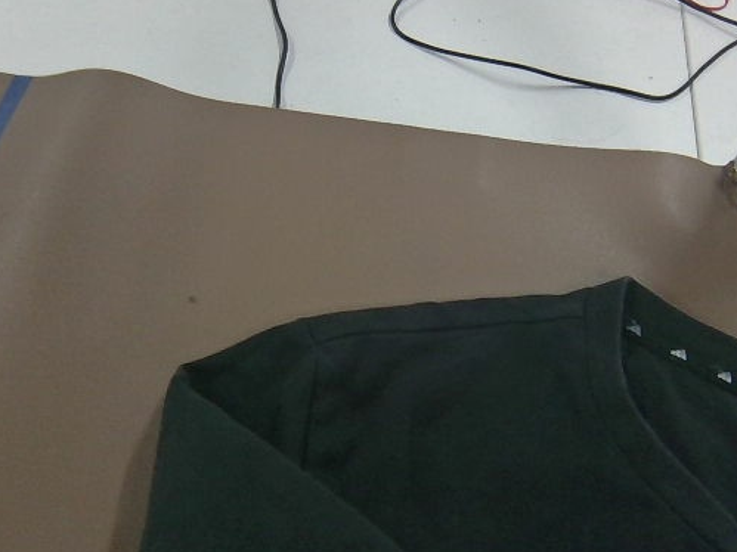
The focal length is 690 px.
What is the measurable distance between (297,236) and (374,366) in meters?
0.08

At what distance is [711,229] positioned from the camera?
32.6 cm

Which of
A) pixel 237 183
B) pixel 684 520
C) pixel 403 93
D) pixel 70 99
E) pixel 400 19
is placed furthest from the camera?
pixel 400 19

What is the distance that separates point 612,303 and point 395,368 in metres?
0.10

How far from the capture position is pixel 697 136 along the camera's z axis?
50.5cm

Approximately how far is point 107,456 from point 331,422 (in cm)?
8.7

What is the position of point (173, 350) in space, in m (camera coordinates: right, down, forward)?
(-0.082, 0.031, 0.291)

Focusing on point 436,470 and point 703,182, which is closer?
point 436,470

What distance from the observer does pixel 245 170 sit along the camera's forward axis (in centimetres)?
34.0

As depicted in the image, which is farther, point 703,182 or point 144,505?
point 703,182

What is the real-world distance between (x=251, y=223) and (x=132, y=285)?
60 mm

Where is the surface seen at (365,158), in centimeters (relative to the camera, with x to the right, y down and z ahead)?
(-0.1, -5.8, 34.5)

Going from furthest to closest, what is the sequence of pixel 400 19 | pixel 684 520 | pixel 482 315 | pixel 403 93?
pixel 400 19
pixel 403 93
pixel 482 315
pixel 684 520

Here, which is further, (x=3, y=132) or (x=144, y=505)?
(x=3, y=132)

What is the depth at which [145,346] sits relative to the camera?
29.1 centimetres

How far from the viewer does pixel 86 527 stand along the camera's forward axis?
252 millimetres

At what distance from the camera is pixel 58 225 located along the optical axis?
1.053 feet

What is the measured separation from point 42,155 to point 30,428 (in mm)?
139

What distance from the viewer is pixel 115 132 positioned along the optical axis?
34.8 centimetres

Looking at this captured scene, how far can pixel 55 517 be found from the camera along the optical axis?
0.25 metres

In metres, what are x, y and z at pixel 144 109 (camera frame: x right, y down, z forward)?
(-0.113, -0.084, 0.355)

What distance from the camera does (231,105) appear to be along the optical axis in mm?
360

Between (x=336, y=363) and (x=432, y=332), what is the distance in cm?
4.3
